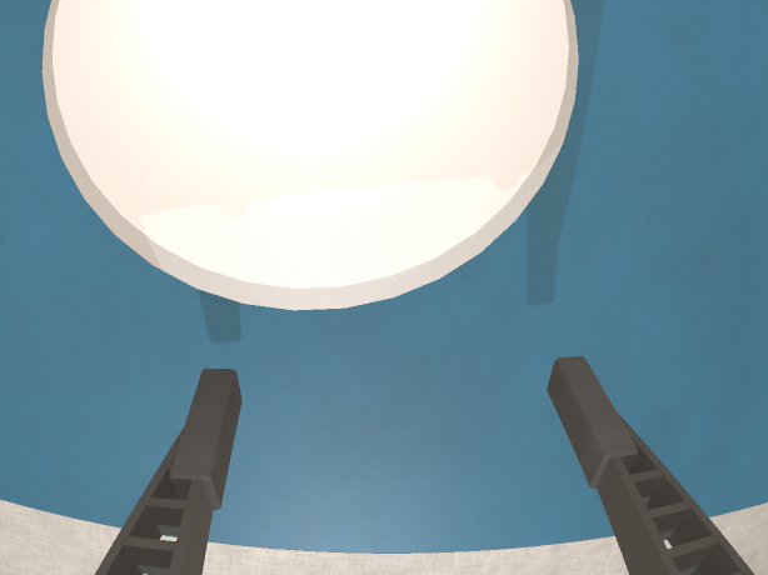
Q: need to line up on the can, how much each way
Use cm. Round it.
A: Left: 2 centimetres / up: 5 centimetres.
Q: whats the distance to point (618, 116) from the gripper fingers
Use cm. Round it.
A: 8 centimetres.
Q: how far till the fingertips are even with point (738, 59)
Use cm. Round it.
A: 4 centimetres.
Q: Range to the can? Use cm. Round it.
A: 7 centimetres.
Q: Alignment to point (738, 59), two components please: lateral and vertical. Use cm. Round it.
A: Right: 10 centimetres / up: 7 centimetres.
